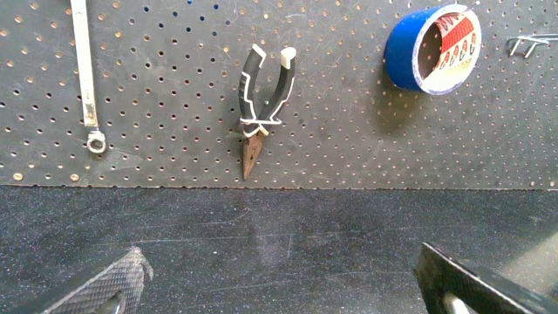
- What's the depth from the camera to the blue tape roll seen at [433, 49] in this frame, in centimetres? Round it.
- The z-distance from the camera to the blue tape roll seen at [433, 49] is 34 cm.
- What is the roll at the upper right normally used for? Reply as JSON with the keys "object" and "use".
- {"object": "roll of tape", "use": "sticking to or masking surfaces"}
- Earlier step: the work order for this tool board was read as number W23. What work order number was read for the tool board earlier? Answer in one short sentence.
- The work order number was W23.
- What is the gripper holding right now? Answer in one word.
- Nothing
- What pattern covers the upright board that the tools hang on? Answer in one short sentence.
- It is covered in a regular grid of small round holes.
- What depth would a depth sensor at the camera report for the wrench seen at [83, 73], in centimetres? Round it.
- The distance from the camera to the wrench seen at [83, 73] is 27 cm.
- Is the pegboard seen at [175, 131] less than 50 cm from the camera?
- yes
